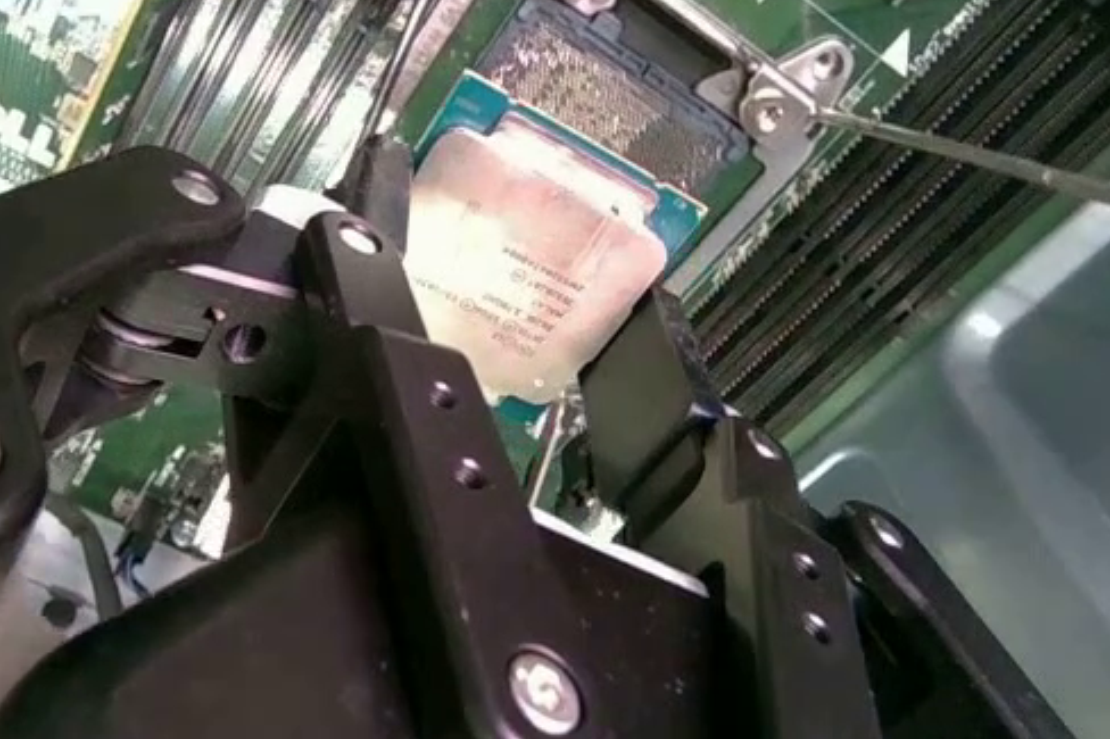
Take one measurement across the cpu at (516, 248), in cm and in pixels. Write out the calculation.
Real size ≈ 4.4 cm
Endpoints: (412, 183), (626, 317)
Size in the image = √((626 - 412)² + (317 - 183)²) = 252 px
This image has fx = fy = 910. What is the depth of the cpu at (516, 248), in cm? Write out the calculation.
Distance = focal length · real size / size in the image = 910 · 4.4 / 252 = 15.9 cm
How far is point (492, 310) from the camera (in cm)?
15.4
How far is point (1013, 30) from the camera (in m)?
0.16
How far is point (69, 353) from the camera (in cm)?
9.6
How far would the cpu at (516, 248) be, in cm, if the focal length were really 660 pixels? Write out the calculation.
Distance = focal length · real size / size in the image = 660 · 4.4 / 252 = 11.5 cm
